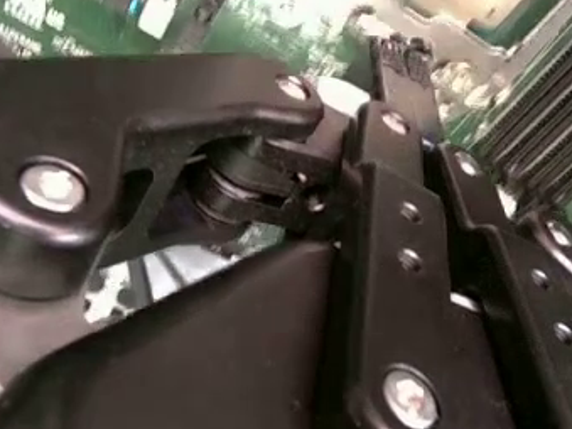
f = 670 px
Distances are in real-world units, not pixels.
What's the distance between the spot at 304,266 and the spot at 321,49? 122 mm
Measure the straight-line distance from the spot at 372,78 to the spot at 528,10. 57 mm
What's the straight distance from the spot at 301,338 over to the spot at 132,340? 20 mm
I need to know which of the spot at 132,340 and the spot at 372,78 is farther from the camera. the spot at 372,78
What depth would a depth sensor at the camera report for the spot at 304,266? 89 mm
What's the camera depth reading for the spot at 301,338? 79 mm
